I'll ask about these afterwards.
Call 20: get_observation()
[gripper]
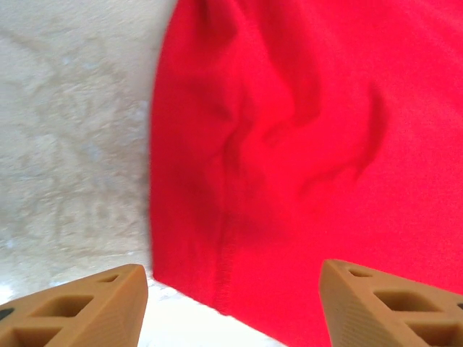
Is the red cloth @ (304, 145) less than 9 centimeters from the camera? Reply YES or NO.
NO

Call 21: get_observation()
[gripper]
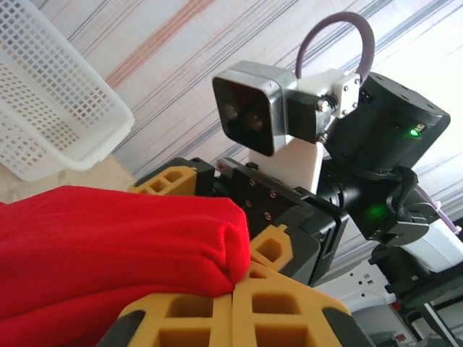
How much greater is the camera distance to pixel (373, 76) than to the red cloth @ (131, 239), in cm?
11.1 centimeters

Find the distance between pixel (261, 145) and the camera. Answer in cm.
15.6 centimeters

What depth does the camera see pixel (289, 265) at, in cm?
11.5 centimeters

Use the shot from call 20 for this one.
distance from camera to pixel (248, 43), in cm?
15.5 centimeters

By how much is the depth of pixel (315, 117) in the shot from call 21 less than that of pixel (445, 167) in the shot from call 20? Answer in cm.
7.2 centimeters

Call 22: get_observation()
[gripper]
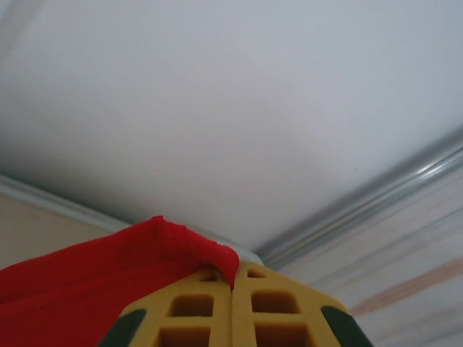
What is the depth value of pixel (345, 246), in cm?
89.4 centimeters

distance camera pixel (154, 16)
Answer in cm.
45.6 centimeters

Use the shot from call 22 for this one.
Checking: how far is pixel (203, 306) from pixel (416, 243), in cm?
89.6 centimeters

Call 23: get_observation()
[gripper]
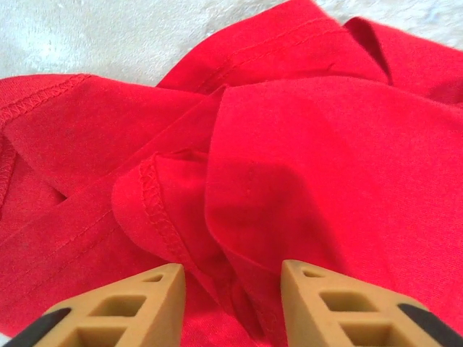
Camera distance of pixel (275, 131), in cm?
9.2 centimeters

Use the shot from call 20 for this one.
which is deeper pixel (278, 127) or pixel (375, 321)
pixel (278, 127)

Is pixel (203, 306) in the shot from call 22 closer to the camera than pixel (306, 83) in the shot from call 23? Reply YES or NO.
YES

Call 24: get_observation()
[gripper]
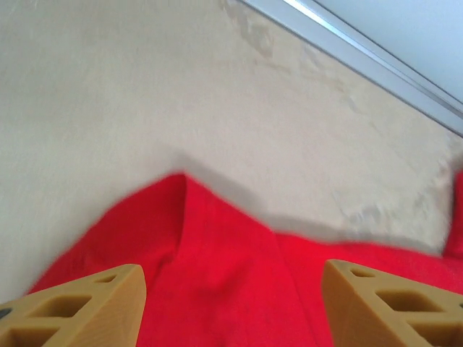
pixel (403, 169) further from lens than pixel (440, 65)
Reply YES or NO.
NO

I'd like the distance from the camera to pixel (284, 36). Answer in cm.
22.7 centimeters

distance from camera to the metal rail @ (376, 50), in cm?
28.3 centimeters

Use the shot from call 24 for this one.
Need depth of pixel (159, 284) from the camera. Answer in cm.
16.3 centimeters

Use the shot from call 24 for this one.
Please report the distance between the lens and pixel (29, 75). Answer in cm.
15.4 centimeters

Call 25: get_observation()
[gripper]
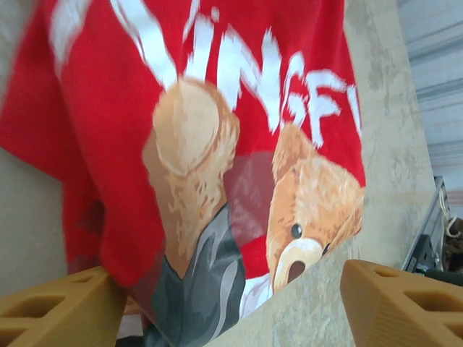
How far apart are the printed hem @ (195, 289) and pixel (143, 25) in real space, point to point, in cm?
9.7 centimeters

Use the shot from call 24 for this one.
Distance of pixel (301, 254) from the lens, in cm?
21.0 centimeters

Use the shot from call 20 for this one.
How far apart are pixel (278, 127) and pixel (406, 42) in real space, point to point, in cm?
12.0 centimeters

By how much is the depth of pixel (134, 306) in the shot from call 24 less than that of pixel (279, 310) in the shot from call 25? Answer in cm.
10.7 centimeters

